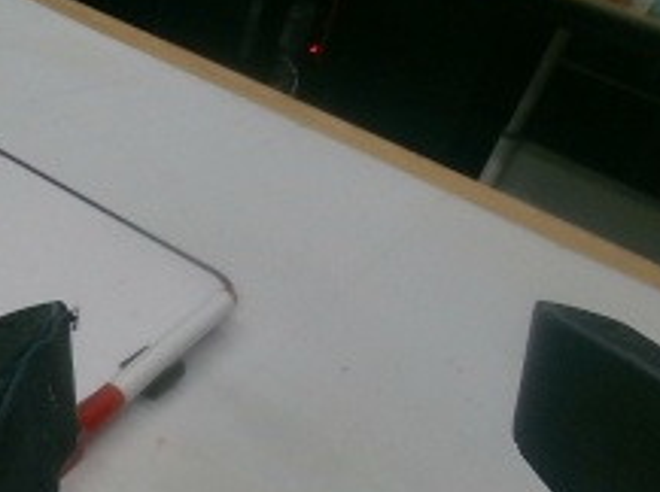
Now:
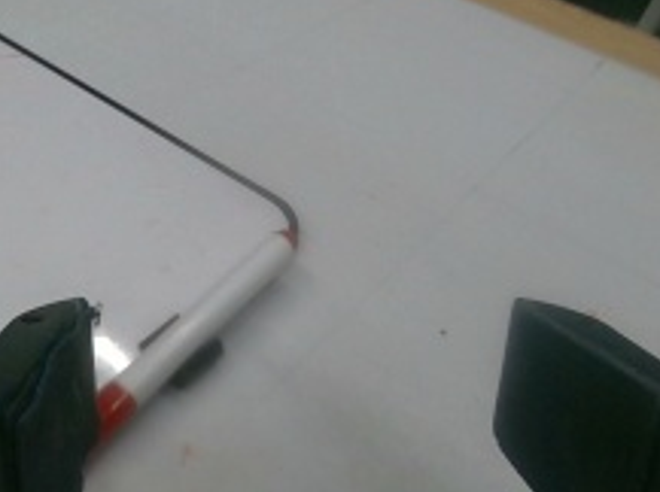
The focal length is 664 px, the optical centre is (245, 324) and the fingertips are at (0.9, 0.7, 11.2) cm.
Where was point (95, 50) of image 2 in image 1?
[61, 157]
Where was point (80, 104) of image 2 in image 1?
[53, 195]
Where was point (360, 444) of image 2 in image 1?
[293, 440]
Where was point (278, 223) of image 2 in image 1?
[218, 287]
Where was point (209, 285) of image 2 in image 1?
[170, 326]
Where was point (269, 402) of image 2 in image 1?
[220, 410]
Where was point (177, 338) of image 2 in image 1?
[149, 361]
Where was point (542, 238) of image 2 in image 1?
[414, 310]
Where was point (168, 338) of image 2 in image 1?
[142, 361]
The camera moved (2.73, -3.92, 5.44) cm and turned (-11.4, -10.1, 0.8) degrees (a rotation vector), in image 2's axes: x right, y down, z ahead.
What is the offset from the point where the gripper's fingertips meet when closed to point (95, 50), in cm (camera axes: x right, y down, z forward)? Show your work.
In image 1: (61, 157)
Lens distortion: small
Corrected for the turn = (61, 157) rotated by (11.4, 10.1, -0.8) degrees = (171, 17)
Shift in x = 171 - 95 = 76 px
Pixels from centre = 171 - 245 = -74 px
Depth = (focal length × move right - pixels from centre × move ahead) / shift = (664 × 2.73 - (-74) × 5.44) / 76 = (1812.72 - (-402.56)) / 76 = 2215.28 / 76 = 29.1 cm
Right of the camera = (x - centre x) × depth / focal length = (95 - 245) × 29.1 / 664 = -6.6 cm
Down from the camera = (y - centre y) × depth / focal length = (50 - 324) × 29.1 / 664 = -12.0 cm
From the fingertips = (right, down, depth) - fingertips = (-6.6, -12.0, 29.1) - (0.9, 0.7, 11.2) = (-7.5, -12.7, 17.9) cm
Would the fingertips close on that exact spot? no
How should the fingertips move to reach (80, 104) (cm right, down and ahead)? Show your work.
In image 1: (53, 195)
Lens distortion: small
Corrected for the turn = (53, 195) rotated by (11.4, 10.1, -0.8) degrees = (165, 60)
Shift in x = 165 - 80 = 85 px
Pixels from centre = 165 - 245 = -80 px
Depth = (focal length × move right - pixels from centre × move ahead) / shift = (664 × 2.73 - (-80) × 5.44) / 85 = (1812.72 - (-435.2)) / 85 = 2247.92 / 85 = 26.4 cm
Right of the camera = (x - centre x) × depth / focal length = (80 - 245) × 26.4 / 664 = -6.6 cm
Down from the camera = (y - centre y) × depth / focal length = (104 - 324) × 26.4 / 664 = -8.7 cm
From the fingertips = (right, down, depth) - fingertips = (-6.6, -8.7, 26.4) - (0.9, 0.7, 11.2) = (-7.5, -9.4, 15.2) cm
Would the fingertips close on that exact spot? no
